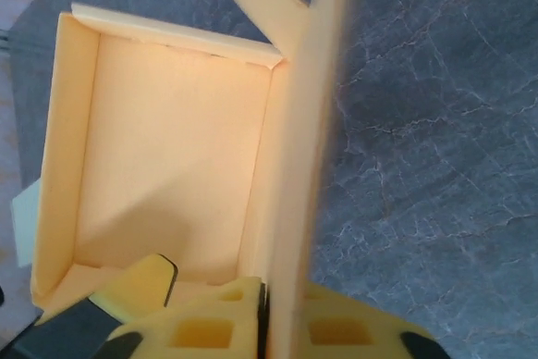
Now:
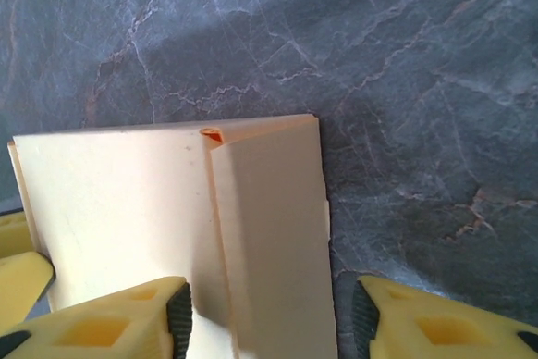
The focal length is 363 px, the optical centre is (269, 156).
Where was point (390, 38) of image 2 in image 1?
[537, 88]
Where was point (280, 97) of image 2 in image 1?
[463, 122]
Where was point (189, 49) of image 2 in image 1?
[389, 100]
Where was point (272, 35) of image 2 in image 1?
[458, 90]
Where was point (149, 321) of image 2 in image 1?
on the gripper
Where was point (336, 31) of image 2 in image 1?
[503, 86]
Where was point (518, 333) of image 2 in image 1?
on the gripper
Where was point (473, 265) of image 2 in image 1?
out of view
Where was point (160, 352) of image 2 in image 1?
on the gripper
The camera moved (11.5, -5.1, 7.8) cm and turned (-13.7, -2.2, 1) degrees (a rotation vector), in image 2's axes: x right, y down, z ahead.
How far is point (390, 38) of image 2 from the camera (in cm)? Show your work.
Match in image 1: (537, 88)
Lens distortion: small
Corrected for the turn = (537, 88) rotated by (13.7, 2.2, -1) degrees = (580, -17)
Disparity in x = 580 - 390 = 190 px
Pixels from centre = 580 - 269 = 311 px
Depth = (focal length * move right - pixels from centre * move ahead) / disparity = (363 * 11.5 - 311 * 7.8) / 190 = (4174.5 - 2425.8) / 190 = 1748.7 / 190 = 9.2 cm
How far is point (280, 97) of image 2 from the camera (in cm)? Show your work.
Match in image 1: (463, 122)
Lens distortion: small
Corrected for the turn = (463, 122) rotated by (13.7, 2.2, -1) degrees = (491, 25)
Disparity in x = 491 - 280 = 211 px
Pixels from centre = 491 - 269 = 222 px
Depth = (focal length * move right - pixels from centre * move ahead) / disparity = (363 * 11.5 - 222 * 7.8) / 211 = (4174.5 - 1731.6) / 211 = 2442.9 / 211 = 11.6 cm
